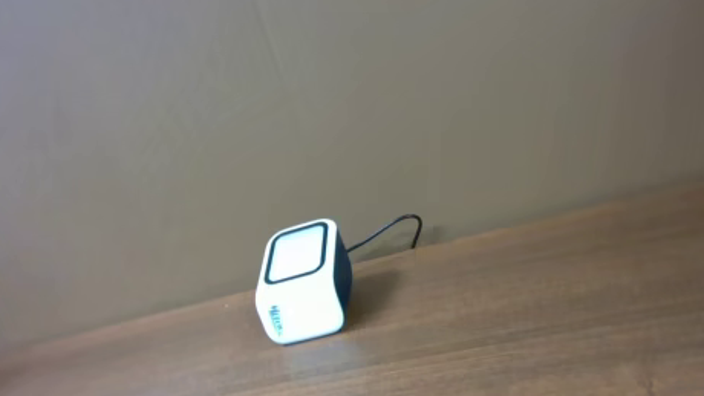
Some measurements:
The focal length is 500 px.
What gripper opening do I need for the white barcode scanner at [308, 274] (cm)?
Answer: Approximately 10.4 cm.
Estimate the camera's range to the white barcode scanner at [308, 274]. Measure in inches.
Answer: Its depth is about 20.1 in.
